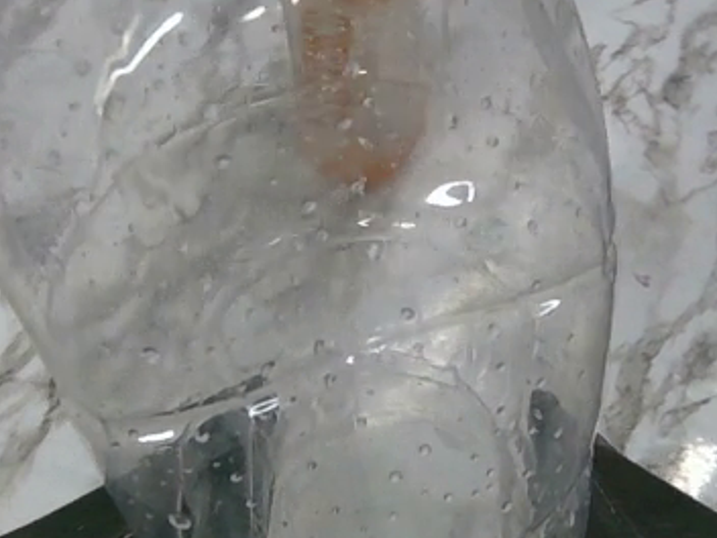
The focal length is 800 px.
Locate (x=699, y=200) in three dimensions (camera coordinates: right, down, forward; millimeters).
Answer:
(190, -38, 430)

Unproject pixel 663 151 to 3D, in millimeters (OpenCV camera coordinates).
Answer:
(174, -67, 443)

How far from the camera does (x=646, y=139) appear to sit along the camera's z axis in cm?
44.6

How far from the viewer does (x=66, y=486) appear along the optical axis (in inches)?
14.62

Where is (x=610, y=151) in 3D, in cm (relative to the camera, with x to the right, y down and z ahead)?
(14.2, -6.6, 44.3)

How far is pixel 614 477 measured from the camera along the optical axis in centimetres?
9.7

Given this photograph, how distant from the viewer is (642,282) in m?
0.41

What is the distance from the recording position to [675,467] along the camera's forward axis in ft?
1.22

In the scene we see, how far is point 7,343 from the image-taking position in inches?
15.77

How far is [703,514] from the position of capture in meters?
0.09

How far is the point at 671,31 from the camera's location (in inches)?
18.81

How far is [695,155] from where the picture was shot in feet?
1.45
